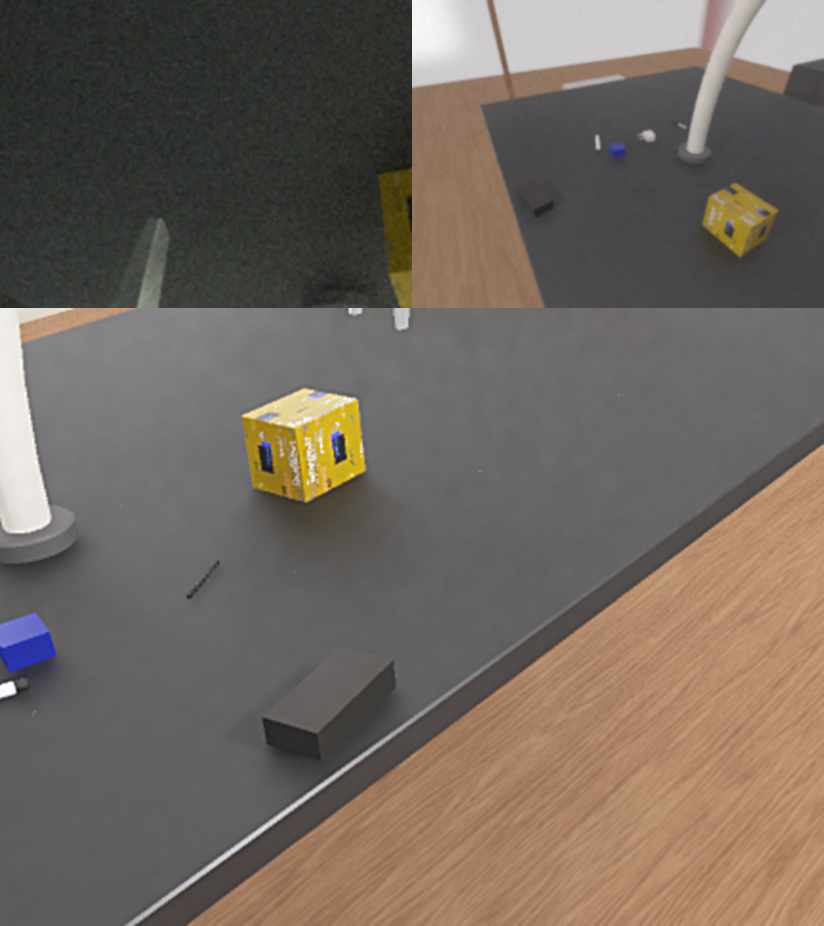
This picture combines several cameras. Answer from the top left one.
Input: In terms of distance from the camera, does the spot at pixel [0, 65] exceed the spot at pixel [170, 19]? Write 1 for yes and 0 for no.
Output: 1
Input: Distance from the spot at pixel [0, 65] to the spot at pixel [389, 84]? No need to be exact.
Output: 244 millimeters
Input: Can you estimate how far the spot at pixel [320, 273] is from the spot at pixel [170, 19]? No need to be exact.
Output: 349 millimeters
Input: Which of the spot at pixel [239, 116] or the spot at pixel [389, 84] is the shorter distance from the camera?
Output: the spot at pixel [389, 84]
Input: I'm trying to figure out how much farther back the spot at pixel [320, 273] is than the spot at pixel [385, 116]. Any idea? No need to be exact.
Output: 212 millimeters
Input: Tell me the distance from the viewpoint to the spot at pixel [2, 94]. No need to be exact.
Output: 281 millimeters
Input: The spot at pixel [385, 116] from the spot at pixel [2, 94], distance? No need to be exact.
Output: 261 millimeters
